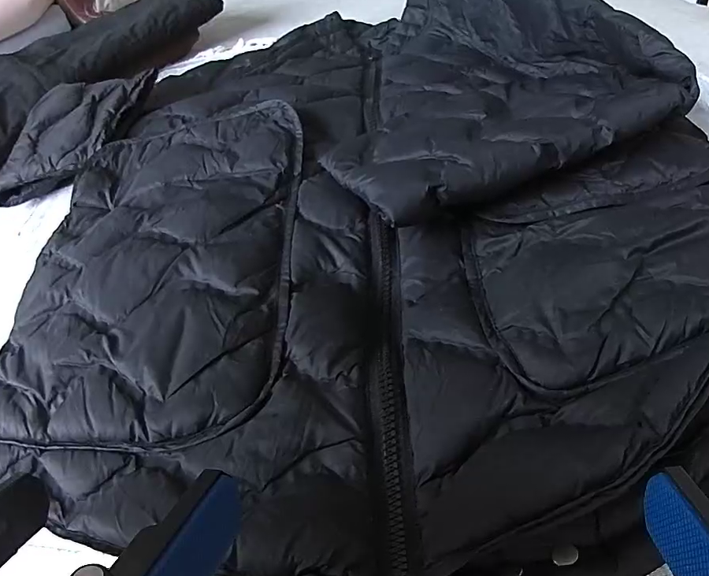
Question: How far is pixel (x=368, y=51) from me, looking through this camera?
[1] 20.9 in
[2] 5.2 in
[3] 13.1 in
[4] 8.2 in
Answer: 1

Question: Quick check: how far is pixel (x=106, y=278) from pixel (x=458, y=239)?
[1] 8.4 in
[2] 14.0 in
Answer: 1

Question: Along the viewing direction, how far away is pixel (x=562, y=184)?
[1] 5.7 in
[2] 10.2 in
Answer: 2

